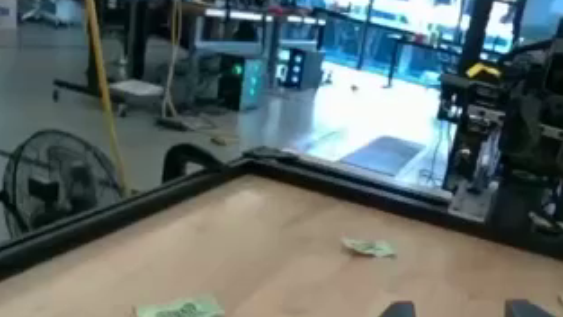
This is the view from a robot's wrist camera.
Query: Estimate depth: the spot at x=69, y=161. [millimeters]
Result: Approximately 1848 millimeters.
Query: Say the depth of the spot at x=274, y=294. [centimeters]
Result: Approximately 51 centimeters.
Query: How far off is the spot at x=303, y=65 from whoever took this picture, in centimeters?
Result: Roughly 528 centimeters.
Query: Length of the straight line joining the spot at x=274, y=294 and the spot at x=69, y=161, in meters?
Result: Somewhere around 1.47 meters.
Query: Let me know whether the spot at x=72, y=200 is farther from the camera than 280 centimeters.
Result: nope
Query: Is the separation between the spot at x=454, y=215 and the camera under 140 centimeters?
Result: yep
